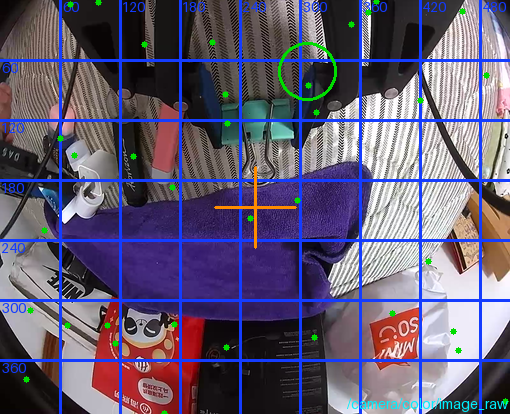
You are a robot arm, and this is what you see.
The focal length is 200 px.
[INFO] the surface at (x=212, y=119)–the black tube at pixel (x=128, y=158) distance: 8.2 cm
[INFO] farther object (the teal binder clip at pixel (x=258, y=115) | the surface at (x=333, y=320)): the surface at (x=333, y=320)
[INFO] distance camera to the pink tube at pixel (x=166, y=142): 11.4 cm
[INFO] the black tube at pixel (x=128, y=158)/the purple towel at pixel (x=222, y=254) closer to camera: the black tube
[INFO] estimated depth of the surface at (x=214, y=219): 13.2 cm
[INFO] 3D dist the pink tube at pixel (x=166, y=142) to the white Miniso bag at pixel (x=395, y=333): 33.3 cm
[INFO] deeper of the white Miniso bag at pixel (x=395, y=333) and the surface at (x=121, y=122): the white Miniso bag at pixel (x=395, y=333)
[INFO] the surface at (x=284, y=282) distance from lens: 23.3 cm
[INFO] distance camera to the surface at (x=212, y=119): 8.7 cm
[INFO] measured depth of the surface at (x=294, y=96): 10.7 cm
